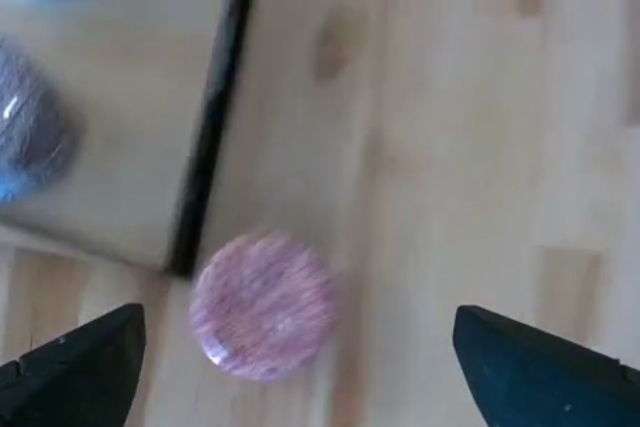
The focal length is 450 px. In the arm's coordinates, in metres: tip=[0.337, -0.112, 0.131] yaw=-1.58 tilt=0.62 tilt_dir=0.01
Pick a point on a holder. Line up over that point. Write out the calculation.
Holder: at (264, 303)
Going straight down, the gripper lands at: (287, 355)
Gap right in the image ≈ -0.010 m
Gap up in the image ≈ 0.022 m
Image right, in the arm's axes = (cos(yaw), sin(yaw)) = (cos(-1.58), sin(-1.58)) = (-0.009, -1.000)
Image up, in the arm's axes = (-sin(yaw), cos(yaw)) = (1.000, -0.009)
Move = gap right · image right + gap up · image up = -0.010 · (-0.009, -1.000) + 0.022 · (1.000, -0.009) = (0.022, 0.010) m
Target = tip + move = (0.337, -0.112) + (0.022, 0.010) = (0.359, -0.102) m
Length of the move = √(0.022² + 0.010²) = 0.024 m
Lined up already (within 0.02 m)? 0.024 ≥ 0.02, so no
